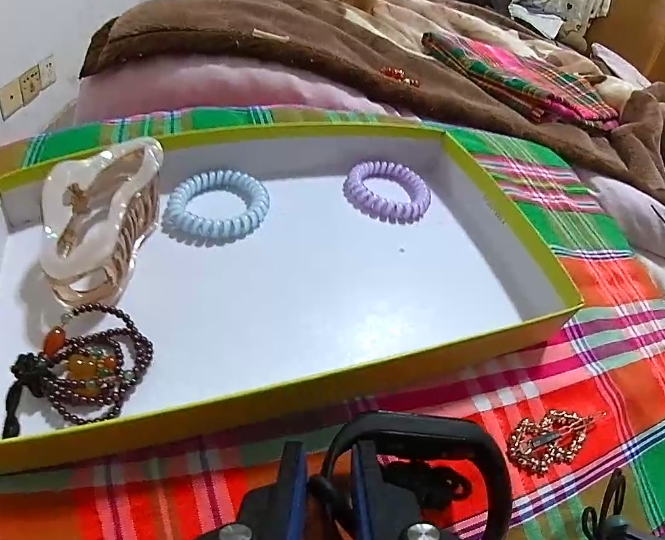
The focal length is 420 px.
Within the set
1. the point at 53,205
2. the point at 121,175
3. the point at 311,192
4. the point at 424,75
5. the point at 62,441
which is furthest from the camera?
the point at 424,75

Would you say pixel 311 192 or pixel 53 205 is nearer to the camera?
pixel 53 205

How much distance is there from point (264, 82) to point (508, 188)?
0.856 ft

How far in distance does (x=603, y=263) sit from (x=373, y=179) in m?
0.18

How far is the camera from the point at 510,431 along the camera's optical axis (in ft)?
0.53

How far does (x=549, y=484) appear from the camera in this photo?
14.6 cm

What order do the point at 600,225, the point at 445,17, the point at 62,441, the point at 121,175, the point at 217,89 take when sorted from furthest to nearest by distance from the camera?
the point at 445,17
the point at 217,89
the point at 600,225
the point at 121,175
the point at 62,441

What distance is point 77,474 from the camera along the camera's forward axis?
0.375 ft

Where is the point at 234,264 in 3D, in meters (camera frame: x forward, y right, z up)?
(0.191, -0.046, 0.003)

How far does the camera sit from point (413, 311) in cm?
19.3

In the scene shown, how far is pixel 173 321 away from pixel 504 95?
0.62m

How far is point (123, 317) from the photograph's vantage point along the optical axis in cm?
15.1

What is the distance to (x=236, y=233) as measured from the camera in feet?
0.65

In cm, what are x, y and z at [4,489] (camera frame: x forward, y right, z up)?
(10.1, -12.1, -7.3)

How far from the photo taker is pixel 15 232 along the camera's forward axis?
0.602 ft

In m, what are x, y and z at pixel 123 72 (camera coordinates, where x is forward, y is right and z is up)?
(0.385, -0.224, 0.230)

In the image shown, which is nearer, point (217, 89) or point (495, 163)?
point (495, 163)

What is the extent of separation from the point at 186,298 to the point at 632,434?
239mm

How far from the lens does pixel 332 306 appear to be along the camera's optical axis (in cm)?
18.5

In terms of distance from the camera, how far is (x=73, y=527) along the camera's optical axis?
0.333 feet

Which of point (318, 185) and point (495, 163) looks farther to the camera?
point (495, 163)

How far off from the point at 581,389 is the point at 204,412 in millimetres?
184

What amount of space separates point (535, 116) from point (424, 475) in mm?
602
